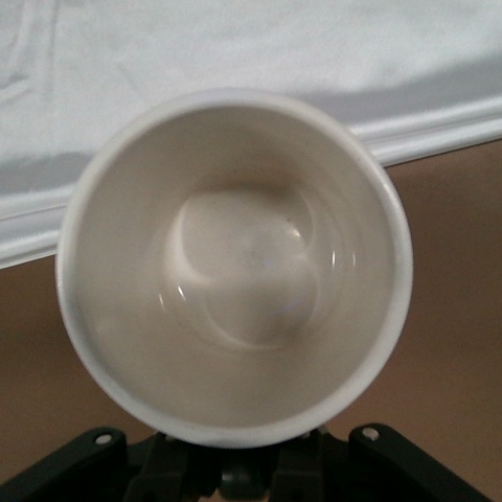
* **the white mug span across:** 92 millimetres.
* **depth of the white mug:** 171 millimetres.
